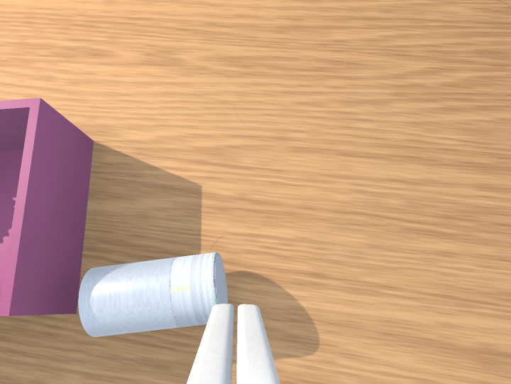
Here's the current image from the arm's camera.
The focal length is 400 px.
Could you work out how far sideways the hand needs to shift to line up with the battery? Answer in a sentence.

The lateral shift required before the jaws line up with the battery is 3.0 cm to the left.

Along the hand's own axes, what displacement gets it to the surface at (215, 158)? Answer in a sentence.

Relative to the jaws and in their own frame, the surface at (215, 158) is 1.0 cm to the left, 2.4 cm up and 7.6 cm forward.

how far is the surface at (268, 28) off the gripper centerline, left or right? Answer in a sentence.

Centering the tool tip on the surface at (268, 28) calls for a sideways translation of 1.5 cm to the right.

vertical distance from gripper axis to the surface at (268, 28) (gripper frame)? Answer in a sentence.

From the hand camera's perspective, the surface at (268, 28) is offset from the gripper centerline by 7.7 cm up.

